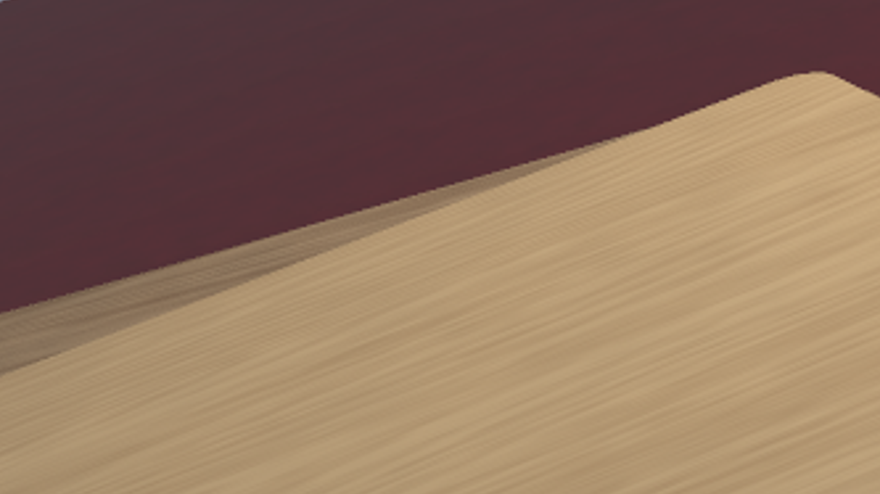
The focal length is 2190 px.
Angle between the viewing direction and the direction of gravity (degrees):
70
